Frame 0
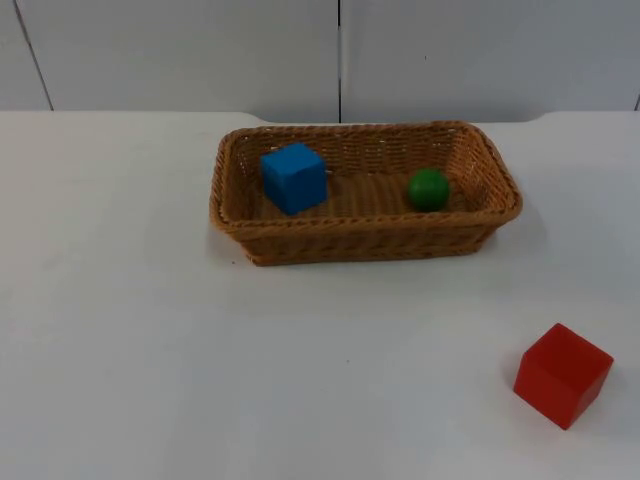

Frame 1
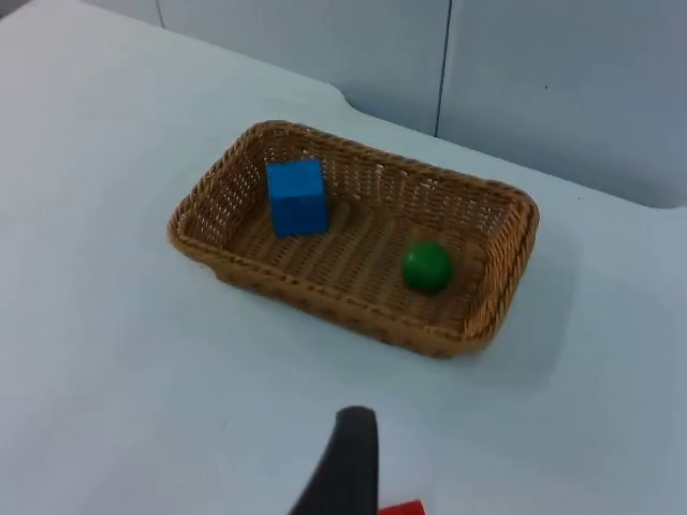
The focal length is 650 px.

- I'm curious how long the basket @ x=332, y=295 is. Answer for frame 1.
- around 29.2 cm
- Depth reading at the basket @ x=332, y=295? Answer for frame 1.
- Roughly 50.5 cm.
